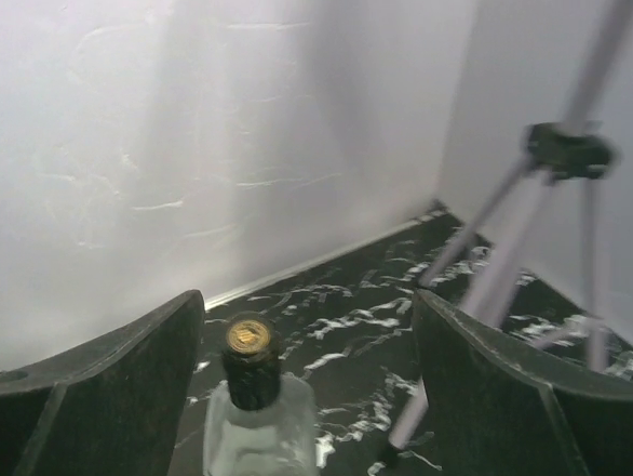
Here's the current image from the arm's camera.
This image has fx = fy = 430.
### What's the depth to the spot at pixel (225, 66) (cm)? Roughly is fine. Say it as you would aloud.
Forty-five centimetres

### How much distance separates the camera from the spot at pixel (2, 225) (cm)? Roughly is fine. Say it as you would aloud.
Forty-two centimetres

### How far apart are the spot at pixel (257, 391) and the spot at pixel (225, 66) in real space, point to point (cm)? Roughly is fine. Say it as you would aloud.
Thirty-six centimetres

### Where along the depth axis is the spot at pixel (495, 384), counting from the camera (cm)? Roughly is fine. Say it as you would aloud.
Eight centimetres

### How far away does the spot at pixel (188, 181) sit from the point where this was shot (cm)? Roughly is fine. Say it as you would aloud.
Fifty-one centimetres

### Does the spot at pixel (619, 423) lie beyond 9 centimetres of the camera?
No

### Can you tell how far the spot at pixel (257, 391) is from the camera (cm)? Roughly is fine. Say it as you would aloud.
Twenty-one centimetres

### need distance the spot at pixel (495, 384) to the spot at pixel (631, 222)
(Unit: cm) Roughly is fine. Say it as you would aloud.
Fifty-five centimetres

